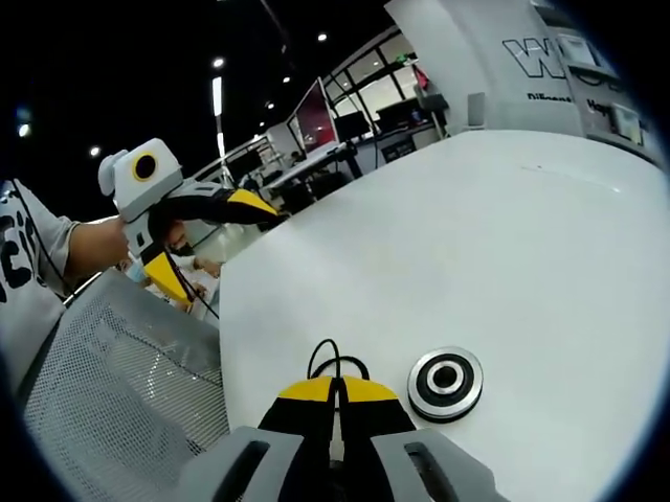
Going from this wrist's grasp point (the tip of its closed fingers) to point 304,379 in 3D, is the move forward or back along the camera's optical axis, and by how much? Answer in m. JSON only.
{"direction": "forward", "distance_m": 0.030}

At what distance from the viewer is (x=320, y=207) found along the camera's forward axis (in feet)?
1.682

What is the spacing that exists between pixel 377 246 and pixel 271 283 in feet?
0.502

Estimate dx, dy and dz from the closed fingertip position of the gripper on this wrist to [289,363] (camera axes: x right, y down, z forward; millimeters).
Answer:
(-44, 21, 48)

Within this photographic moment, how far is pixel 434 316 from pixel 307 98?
79.4 cm

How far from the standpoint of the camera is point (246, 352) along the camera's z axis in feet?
0.670

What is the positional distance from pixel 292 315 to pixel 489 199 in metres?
0.294

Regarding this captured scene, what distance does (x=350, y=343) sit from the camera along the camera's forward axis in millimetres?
167

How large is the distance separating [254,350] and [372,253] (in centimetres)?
16.9

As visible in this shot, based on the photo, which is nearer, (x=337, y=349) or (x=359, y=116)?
(x=337, y=349)

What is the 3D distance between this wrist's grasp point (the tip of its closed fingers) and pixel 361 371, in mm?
23

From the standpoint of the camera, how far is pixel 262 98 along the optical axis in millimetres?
3029

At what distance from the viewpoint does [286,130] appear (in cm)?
428.1

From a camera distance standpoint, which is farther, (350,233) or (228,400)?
(350,233)

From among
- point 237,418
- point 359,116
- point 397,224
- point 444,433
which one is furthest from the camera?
point 359,116

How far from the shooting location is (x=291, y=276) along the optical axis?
292 mm

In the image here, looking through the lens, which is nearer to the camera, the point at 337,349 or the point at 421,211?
the point at 337,349

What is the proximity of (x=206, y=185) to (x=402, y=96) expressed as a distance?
370.4 centimetres

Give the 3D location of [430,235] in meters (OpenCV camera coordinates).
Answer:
(0.107, -0.035, 0.234)

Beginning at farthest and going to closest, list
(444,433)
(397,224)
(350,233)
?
(350,233) > (397,224) > (444,433)

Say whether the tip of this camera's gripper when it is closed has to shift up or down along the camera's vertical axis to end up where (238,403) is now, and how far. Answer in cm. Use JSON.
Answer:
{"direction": "down", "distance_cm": 5.9}

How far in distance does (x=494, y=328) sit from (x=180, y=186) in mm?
313

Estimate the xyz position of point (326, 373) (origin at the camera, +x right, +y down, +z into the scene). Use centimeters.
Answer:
(-0.8, 8.0, 15.1)

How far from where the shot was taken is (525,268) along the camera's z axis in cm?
13.9

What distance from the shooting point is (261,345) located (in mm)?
205

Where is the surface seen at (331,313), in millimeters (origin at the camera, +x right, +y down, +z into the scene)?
(-5, 44, 204)

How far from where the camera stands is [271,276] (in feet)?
1.047
